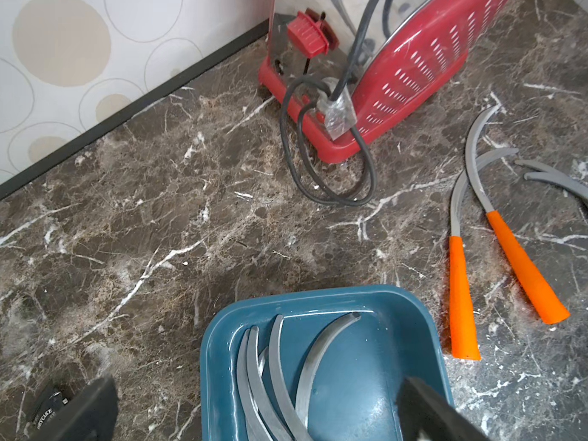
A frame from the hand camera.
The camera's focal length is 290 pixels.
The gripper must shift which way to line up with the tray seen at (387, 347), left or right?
right
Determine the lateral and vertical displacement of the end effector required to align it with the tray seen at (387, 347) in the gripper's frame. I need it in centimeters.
16.1 right / 19.3 down
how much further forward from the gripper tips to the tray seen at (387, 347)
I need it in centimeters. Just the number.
19.3
